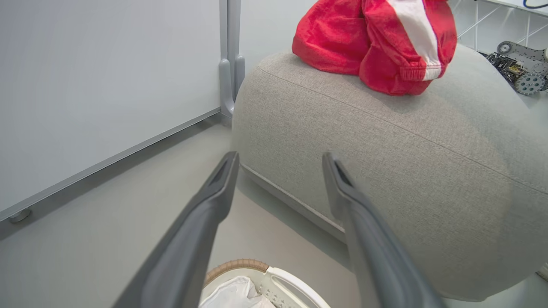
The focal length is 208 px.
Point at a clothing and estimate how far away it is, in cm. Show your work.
Position in the image: (372, 38)
Endpoints: (292, 47), (455, 47)
Size in pixels = 455 - 292 = 163 px
Actual size: about 23.1 cm
Depth = focal length * actual size / size in pixels = 208 * 23.1 / 163 = 29.5 cm
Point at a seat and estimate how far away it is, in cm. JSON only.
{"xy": [385, 140], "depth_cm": 28.4}
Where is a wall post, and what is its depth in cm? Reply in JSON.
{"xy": [228, 64], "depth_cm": 64.2}
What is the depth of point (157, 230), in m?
0.443
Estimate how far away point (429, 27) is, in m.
0.235
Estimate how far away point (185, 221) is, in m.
0.064
